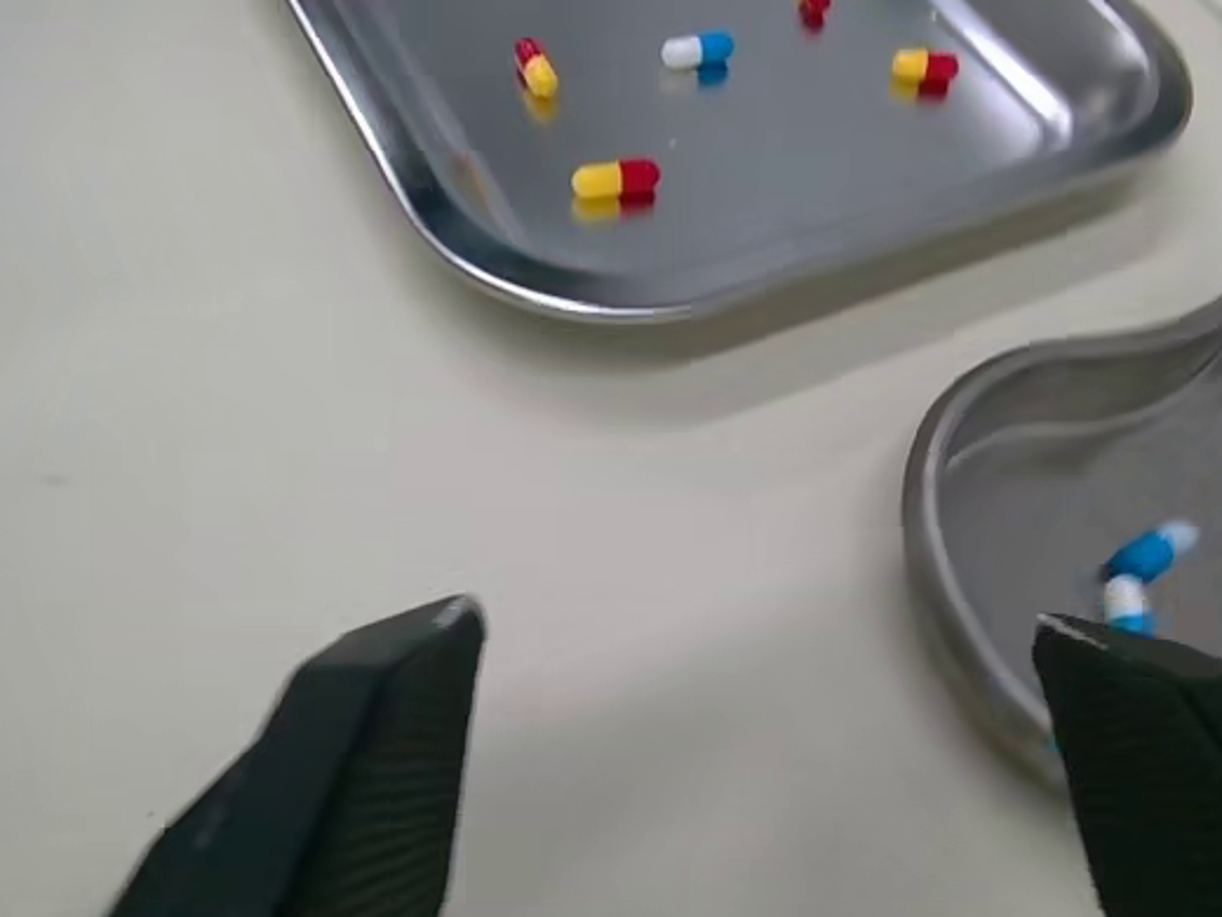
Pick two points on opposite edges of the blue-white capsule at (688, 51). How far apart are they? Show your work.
Physical size ≈ 2.0 cm
Edges: (664, 56), (733, 43)
Size in pixels = √((733 − 664)² + (56 − 43)²) = 70 px
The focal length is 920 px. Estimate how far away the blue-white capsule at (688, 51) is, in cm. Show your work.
Distance from the camera = focal length × physical size / size in pixels = 920 × 2.0 / 70 = 26.3 cm
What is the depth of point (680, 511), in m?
0.186
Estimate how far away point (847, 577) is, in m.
0.183
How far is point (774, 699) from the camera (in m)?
0.169
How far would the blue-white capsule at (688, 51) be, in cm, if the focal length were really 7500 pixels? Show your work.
Distance from the camera = focal length × physical size / size in pixels = 7500 × 2.0 / 70 = 214.3 cm
